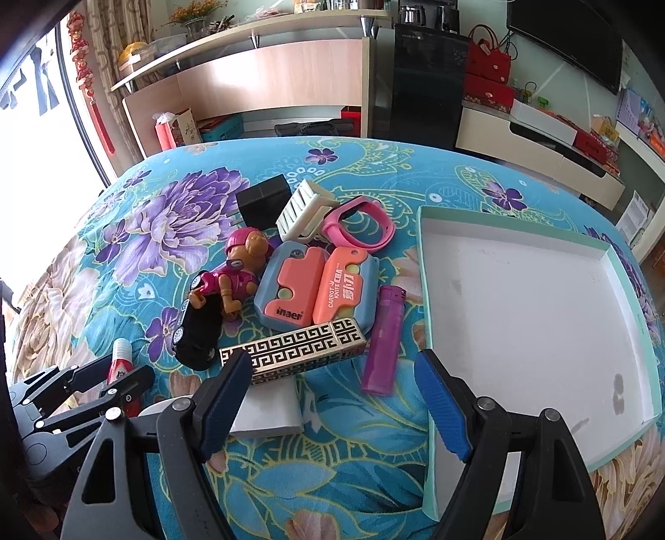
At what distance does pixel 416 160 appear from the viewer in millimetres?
298

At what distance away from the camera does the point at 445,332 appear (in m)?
0.17

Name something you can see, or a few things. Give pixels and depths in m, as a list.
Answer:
- pink wristband [360,224]: 0.239 m
- purple lighter [381,341]: 0.161 m
- white box [266,409]: 0.122 m
- gold patterned box [295,349]: 0.134 m

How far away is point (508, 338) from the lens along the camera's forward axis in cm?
15.7

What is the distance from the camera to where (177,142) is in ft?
3.33

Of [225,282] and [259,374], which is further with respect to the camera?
[225,282]

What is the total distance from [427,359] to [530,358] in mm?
121

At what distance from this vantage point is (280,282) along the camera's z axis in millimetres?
176

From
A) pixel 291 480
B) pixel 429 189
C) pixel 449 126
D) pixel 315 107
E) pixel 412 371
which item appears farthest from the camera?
pixel 315 107

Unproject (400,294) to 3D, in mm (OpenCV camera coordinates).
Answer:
(50, 7, 180)

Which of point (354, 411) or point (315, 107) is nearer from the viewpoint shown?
point (354, 411)

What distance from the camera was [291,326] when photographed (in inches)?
6.44

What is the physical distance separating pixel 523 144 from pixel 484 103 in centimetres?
29.4

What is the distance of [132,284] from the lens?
0.674 feet

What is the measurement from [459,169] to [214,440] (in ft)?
1.21

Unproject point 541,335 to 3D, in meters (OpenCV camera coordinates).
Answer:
(0.173, 0.041, 0.154)

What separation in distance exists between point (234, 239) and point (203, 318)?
6.6cm

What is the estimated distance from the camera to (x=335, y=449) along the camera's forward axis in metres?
0.13
